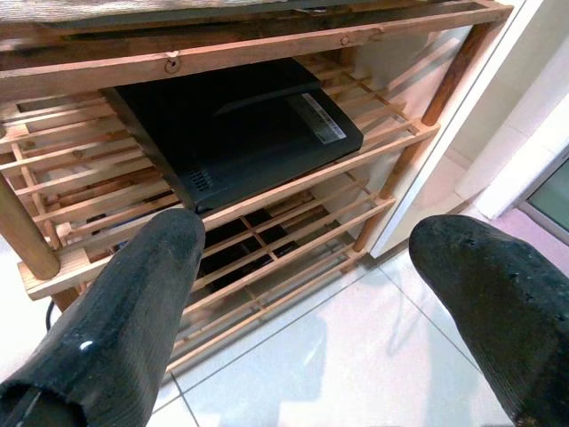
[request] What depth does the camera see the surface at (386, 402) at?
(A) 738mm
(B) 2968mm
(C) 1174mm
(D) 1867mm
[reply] (A)
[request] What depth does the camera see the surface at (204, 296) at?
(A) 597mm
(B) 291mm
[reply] (A)
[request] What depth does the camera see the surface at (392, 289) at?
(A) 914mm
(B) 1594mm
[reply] (A)
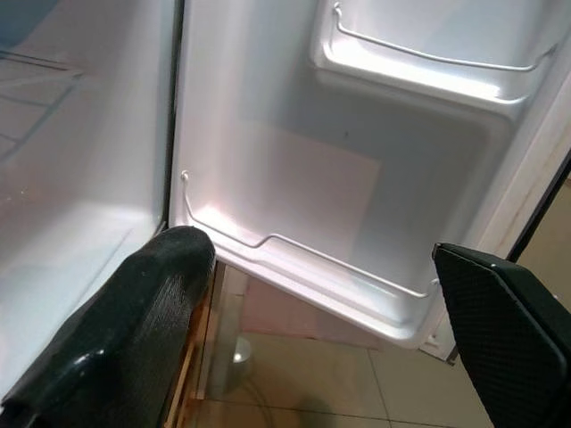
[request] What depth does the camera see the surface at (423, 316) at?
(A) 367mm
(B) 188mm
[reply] (A)
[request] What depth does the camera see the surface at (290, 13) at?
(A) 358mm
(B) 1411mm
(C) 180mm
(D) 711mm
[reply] (A)
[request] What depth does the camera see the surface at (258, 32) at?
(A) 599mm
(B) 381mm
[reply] (B)
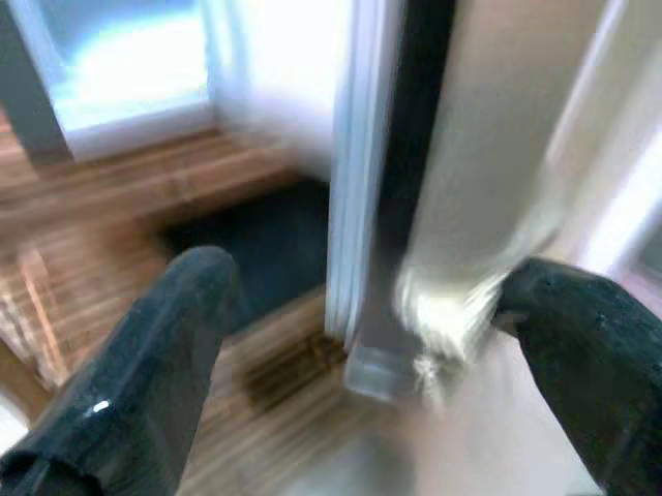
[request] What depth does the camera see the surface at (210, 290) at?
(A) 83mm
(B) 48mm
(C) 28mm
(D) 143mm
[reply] (A)
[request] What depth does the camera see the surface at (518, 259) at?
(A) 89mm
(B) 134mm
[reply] (A)
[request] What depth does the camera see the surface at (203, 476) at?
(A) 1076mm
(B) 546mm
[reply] (B)
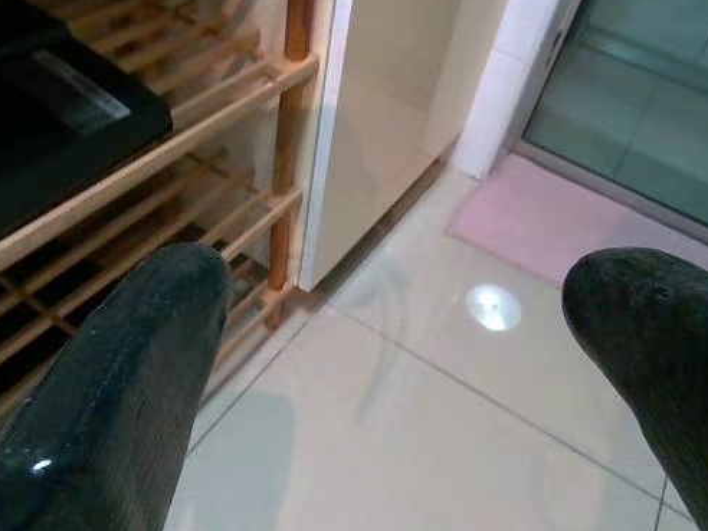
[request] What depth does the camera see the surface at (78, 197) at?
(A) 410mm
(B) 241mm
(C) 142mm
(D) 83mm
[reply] (A)
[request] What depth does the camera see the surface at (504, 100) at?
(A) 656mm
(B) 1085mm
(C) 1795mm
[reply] (B)
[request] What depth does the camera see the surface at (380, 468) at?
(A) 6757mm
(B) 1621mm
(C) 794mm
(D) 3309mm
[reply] (C)
